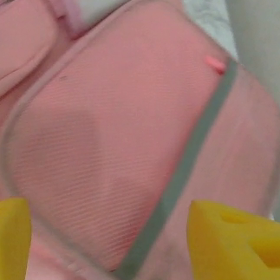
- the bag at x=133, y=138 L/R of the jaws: Right.
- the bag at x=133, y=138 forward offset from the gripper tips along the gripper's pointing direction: 9.9 cm.
